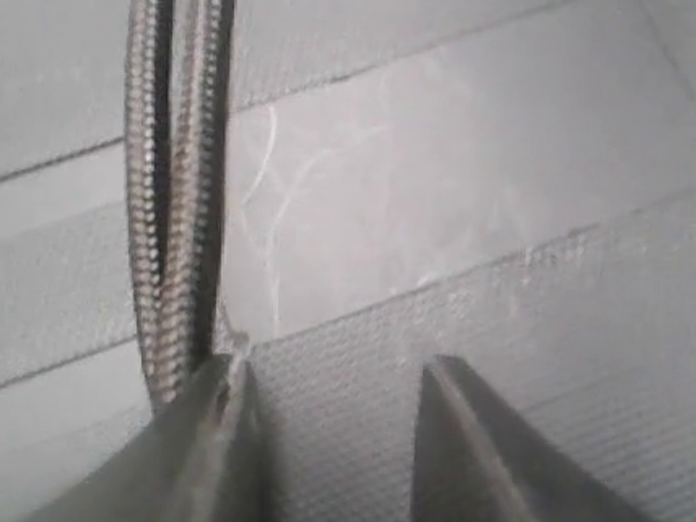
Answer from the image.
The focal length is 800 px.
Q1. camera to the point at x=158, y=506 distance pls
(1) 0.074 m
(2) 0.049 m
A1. 1

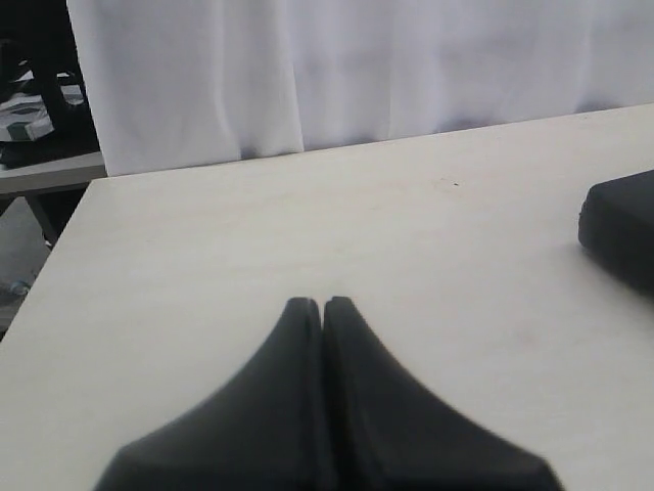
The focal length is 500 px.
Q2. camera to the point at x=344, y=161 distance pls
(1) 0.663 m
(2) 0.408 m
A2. 1

